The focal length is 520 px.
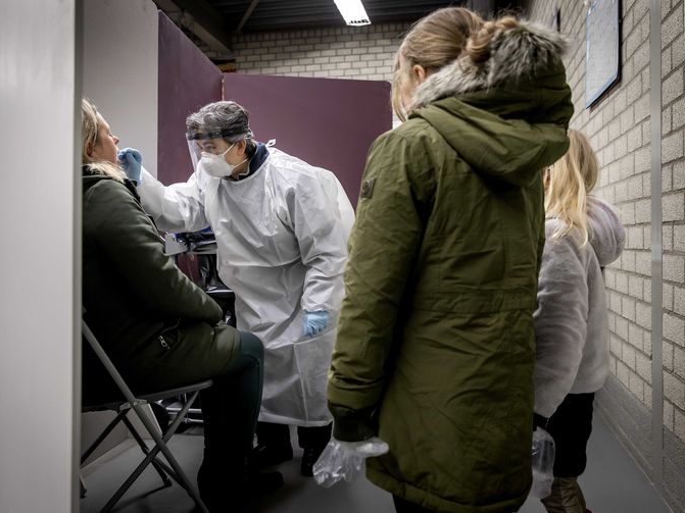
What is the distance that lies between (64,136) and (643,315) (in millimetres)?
2116

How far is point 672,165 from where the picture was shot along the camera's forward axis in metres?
1.71

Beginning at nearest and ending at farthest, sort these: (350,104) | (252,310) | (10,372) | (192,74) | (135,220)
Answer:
(10,372), (135,220), (252,310), (192,74), (350,104)

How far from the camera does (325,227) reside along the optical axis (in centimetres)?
203

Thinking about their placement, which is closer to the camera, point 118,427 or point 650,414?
point 650,414

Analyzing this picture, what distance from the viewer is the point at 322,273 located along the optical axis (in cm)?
202

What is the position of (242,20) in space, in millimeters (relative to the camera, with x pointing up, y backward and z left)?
(2845, -6229, 1208)

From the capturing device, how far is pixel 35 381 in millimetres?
1044

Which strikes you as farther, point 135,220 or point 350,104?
point 350,104

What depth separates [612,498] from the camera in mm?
1868

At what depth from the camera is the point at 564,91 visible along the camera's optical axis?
86 centimetres

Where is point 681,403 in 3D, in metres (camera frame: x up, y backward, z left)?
(-0.48, -1.68, -1.10)

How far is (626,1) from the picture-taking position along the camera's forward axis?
2.19 metres

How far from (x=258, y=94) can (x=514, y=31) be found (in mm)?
3174

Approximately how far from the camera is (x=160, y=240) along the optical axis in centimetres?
143

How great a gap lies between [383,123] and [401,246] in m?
3.47

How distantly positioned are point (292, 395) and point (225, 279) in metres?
0.54

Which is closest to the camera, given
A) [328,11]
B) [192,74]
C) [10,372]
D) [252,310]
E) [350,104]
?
[10,372]

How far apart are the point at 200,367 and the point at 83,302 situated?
0.36 meters

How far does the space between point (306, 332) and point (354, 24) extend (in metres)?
4.71

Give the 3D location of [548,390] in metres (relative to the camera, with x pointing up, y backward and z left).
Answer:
(-0.28, -1.08, -0.43)

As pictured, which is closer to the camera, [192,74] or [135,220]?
[135,220]

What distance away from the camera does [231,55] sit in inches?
267
